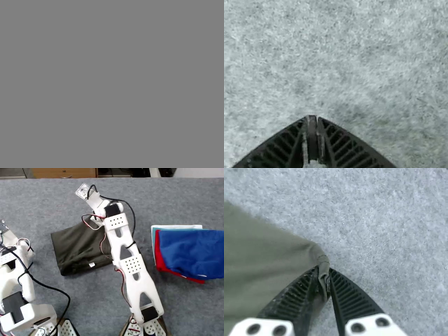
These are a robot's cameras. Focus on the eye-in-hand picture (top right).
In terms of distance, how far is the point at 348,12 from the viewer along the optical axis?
145mm

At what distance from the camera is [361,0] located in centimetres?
14.6

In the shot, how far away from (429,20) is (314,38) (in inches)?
2.28

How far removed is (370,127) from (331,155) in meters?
0.05

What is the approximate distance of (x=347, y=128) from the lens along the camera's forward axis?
0.479 ft

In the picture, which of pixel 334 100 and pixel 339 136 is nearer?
pixel 339 136

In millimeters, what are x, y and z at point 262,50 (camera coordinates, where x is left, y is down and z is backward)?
(35, -16, -142)

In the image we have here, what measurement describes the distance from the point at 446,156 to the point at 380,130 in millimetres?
35

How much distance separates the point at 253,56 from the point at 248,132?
3.6 centimetres

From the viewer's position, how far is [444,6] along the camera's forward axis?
14.9cm

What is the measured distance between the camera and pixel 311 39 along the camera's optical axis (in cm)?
14.4

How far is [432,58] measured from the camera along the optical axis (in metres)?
0.15

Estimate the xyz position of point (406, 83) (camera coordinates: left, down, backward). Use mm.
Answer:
(-35, -1, -148)

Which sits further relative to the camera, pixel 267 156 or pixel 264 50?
pixel 264 50

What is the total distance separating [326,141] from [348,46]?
2.10 inches

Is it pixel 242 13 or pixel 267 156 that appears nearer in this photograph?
pixel 267 156

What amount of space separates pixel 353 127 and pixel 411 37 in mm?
53

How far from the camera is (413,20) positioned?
148 mm

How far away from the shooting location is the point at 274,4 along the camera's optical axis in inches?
5.60

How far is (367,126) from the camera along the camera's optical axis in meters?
0.15

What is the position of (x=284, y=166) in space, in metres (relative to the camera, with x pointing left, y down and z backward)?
(0.017, 0.027, -0.099)
